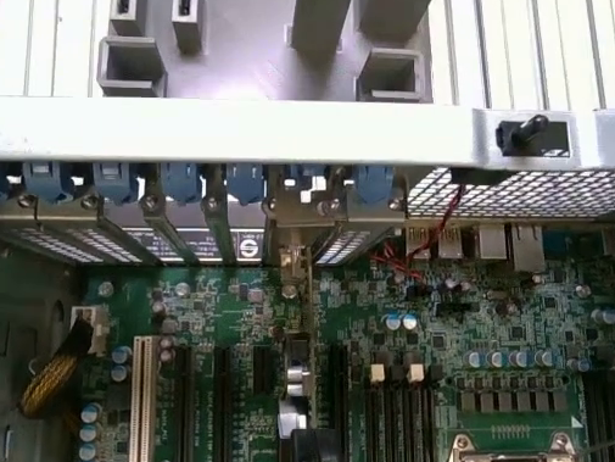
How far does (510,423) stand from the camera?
262 millimetres

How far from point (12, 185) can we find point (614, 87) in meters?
0.377

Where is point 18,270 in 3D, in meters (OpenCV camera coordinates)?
(-0.122, 0.016, 0.193)

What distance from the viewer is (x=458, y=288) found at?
10.53 inches

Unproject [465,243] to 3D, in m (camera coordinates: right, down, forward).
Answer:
(0.087, 0.007, 0.271)

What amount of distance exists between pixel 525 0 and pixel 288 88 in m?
0.188

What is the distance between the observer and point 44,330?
21.8 cm

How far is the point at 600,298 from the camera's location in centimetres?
28.6

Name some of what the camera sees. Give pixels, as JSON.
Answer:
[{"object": "thin black gpu", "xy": [297, 351]}]

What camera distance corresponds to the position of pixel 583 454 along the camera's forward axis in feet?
0.843

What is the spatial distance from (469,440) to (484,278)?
0.090 metres

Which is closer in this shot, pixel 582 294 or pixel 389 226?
pixel 389 226

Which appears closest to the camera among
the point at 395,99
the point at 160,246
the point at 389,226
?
the point at 389,226

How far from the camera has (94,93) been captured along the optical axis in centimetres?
30.4

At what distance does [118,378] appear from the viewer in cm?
24.0

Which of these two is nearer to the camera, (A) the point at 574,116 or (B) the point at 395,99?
(A) the point at 574,116

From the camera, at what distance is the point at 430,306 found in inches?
10.70

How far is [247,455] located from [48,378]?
0.113 meters
